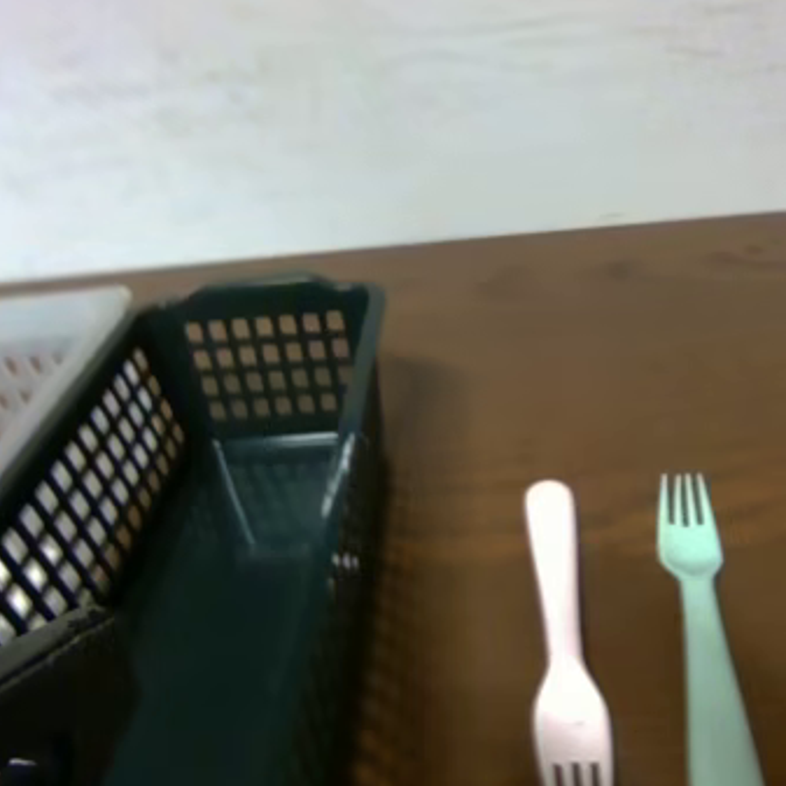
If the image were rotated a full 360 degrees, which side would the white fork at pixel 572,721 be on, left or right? right
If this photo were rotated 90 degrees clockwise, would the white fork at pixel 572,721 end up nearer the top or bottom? bottom
